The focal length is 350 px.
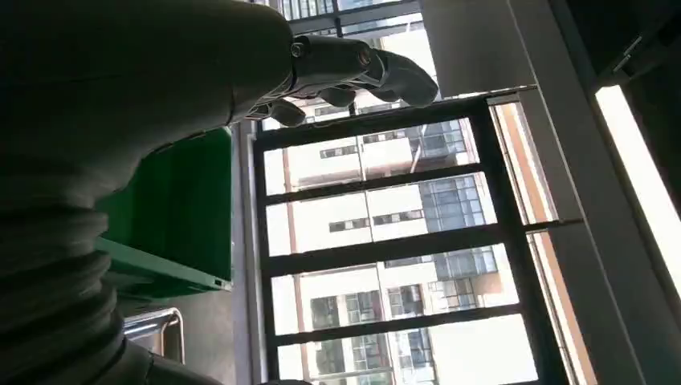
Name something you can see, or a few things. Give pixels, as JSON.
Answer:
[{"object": "box wall", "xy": [177, 208]}]

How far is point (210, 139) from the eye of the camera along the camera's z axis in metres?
0.64
